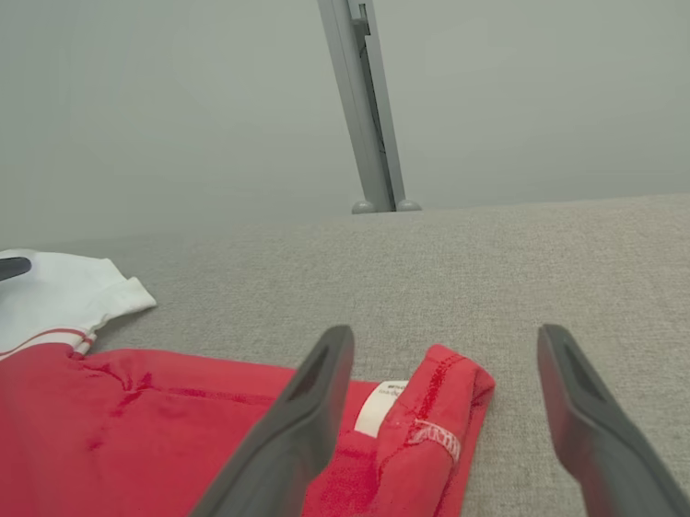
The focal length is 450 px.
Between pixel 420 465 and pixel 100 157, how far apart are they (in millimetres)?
835

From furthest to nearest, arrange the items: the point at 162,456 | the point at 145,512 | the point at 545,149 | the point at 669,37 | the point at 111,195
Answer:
1. the point at 111,195
2. the point at 545,149
3. the point at 669,37
4. the point at 162,456
5. the point at 145,512

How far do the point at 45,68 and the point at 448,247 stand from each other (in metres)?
0.731

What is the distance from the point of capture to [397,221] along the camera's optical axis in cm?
38.0

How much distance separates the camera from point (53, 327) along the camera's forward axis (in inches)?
11.29

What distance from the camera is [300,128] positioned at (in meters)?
0.714

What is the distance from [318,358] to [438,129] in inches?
23.74

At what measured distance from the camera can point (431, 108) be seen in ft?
2.079

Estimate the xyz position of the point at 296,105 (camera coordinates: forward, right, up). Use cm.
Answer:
(69.8, -6.6, 21.9)

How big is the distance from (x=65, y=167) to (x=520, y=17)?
0.751 metres

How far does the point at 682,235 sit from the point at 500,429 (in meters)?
0.208

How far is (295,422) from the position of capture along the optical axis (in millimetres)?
79

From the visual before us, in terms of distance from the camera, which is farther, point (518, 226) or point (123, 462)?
point (518, 226)

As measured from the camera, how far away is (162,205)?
0.853m

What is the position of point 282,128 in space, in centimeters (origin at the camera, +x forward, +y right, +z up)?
(72.2, -8.9, 19.2)

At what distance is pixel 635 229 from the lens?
0.288 metres

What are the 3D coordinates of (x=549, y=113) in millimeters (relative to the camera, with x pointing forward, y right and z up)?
(588, 273, 198)

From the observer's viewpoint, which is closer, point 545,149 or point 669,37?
point 669,37

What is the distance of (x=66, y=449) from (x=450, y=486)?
158mm

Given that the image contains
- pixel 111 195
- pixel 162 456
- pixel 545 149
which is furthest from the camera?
pixel 111 195

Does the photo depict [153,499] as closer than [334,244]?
Yes

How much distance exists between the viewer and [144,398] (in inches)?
8.87

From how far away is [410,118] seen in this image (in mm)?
651
